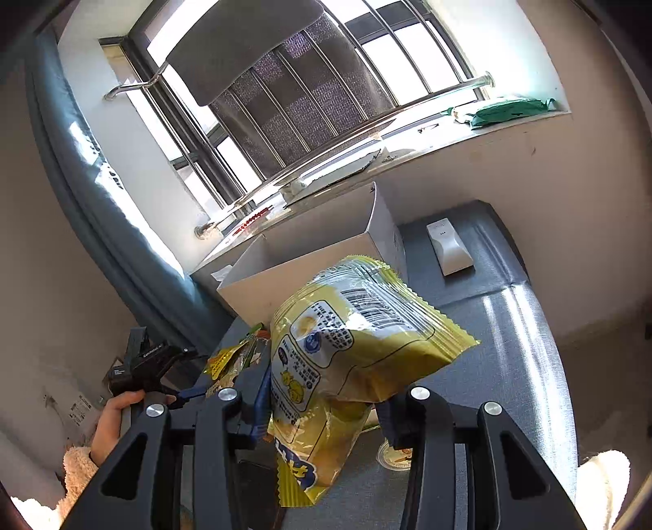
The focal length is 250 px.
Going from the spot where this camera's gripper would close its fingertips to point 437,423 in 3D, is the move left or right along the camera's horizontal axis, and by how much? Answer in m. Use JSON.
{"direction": "right", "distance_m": 0.034}

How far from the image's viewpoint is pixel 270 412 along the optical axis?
3.37 inches

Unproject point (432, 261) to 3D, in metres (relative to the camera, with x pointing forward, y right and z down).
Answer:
(0.344, 0.165, -0.029)

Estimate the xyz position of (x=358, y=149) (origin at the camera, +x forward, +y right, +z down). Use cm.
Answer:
(86.8, 14.5, -51.1)

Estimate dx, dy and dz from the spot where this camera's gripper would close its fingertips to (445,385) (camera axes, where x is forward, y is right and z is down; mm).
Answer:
(67, 112, 58)

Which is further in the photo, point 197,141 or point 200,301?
point 197,141

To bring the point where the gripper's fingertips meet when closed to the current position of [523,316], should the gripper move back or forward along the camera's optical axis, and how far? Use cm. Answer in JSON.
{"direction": "forward", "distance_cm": 6.0}

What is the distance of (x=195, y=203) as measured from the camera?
0.96 metres

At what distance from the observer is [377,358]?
0.227ft

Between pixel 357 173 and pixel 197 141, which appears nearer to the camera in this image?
pixel 357 173

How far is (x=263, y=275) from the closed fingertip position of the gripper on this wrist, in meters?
0.23

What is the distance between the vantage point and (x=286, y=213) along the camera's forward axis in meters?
0.61

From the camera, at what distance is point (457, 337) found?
69 mm

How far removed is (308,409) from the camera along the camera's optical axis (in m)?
0.08

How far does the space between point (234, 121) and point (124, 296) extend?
81.7 centimetres

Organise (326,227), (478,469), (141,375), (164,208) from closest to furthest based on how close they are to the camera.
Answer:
(478,469) → (141,375) → (326,227) → (164,208)

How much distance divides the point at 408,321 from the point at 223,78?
3.570ft

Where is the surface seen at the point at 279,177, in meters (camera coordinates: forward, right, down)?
(0.962, -0.171, -0.430)

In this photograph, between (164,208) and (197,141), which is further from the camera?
(197,141)

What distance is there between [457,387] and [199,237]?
100.7cm

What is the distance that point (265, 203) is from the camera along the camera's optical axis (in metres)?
1.17

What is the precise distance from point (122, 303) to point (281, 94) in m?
1.12

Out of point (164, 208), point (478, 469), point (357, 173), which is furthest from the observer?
point (164, 208)

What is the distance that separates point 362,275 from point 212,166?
127.3cm

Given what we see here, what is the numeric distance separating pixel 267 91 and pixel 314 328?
1007 mm

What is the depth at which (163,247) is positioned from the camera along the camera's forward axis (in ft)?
2.29

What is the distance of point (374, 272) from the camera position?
10.0 centimetres
